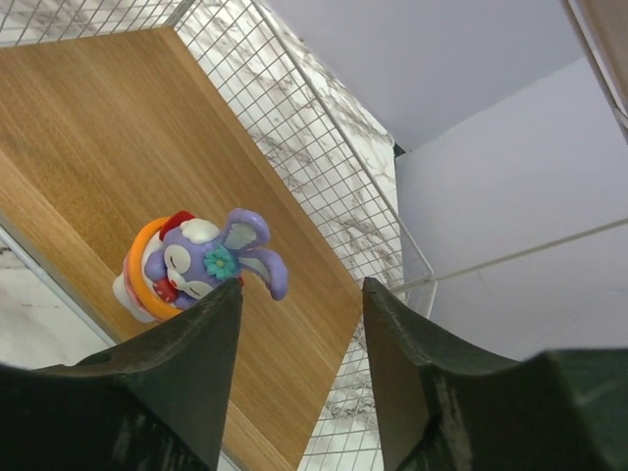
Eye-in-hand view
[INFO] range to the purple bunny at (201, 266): 0.158 metres
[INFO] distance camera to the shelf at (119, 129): 0.233 metres
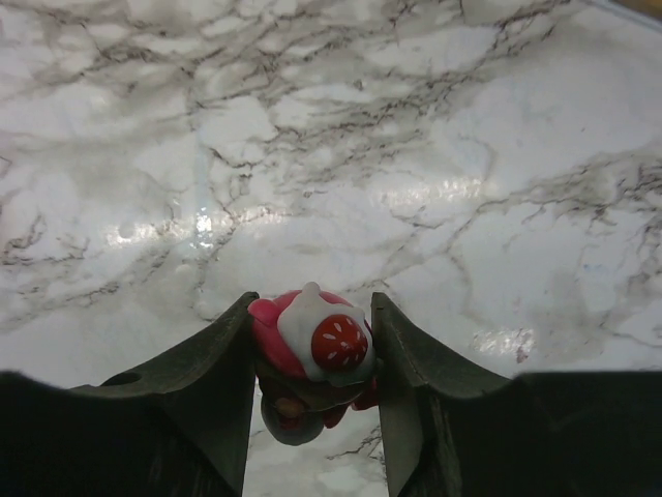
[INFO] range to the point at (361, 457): 0.235 metres
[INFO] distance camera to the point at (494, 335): 0.235 metres
